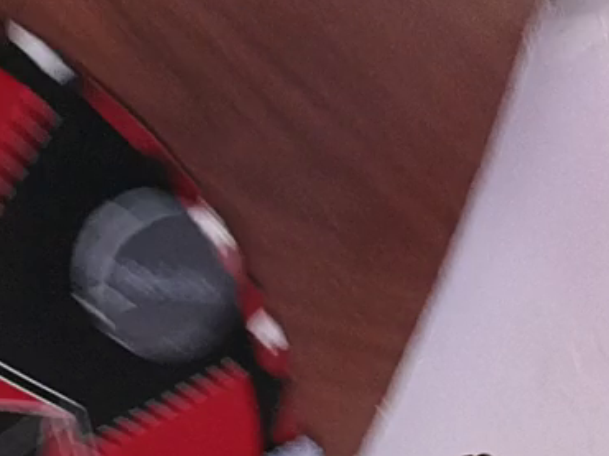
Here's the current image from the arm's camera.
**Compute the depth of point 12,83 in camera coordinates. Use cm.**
Depth: 16.9 centimeters.

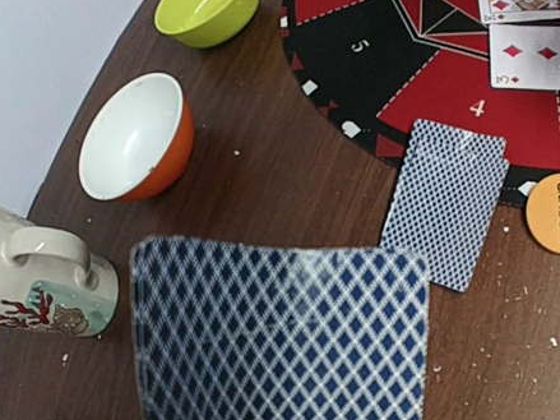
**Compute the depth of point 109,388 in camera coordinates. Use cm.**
Depth: 32.1 centimeters.

